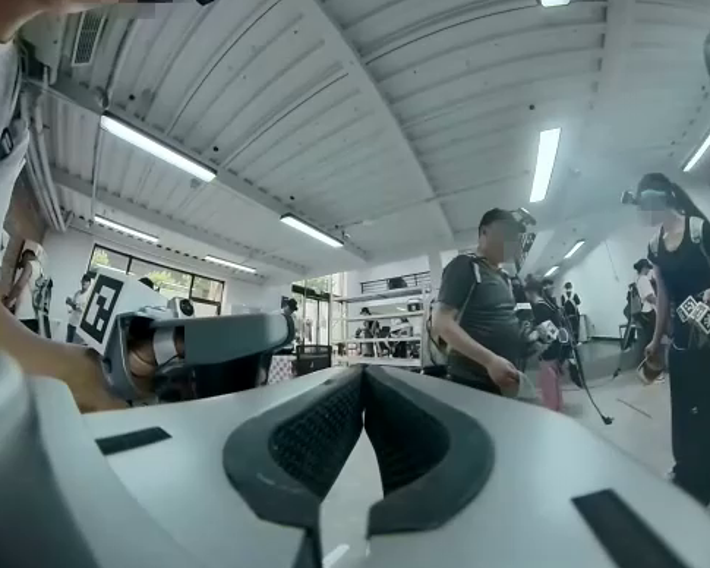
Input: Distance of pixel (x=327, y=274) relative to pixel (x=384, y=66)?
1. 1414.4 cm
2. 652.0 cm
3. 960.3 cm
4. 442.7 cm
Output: 4
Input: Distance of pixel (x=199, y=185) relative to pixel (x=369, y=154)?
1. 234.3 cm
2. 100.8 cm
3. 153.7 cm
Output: 1
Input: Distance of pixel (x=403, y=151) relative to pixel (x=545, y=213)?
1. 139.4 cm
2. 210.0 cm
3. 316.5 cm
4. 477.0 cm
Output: 3
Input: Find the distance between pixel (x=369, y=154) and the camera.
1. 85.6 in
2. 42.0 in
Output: 1
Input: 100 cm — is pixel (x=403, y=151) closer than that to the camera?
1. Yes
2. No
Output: 2
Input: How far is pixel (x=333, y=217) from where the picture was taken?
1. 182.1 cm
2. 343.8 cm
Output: 2
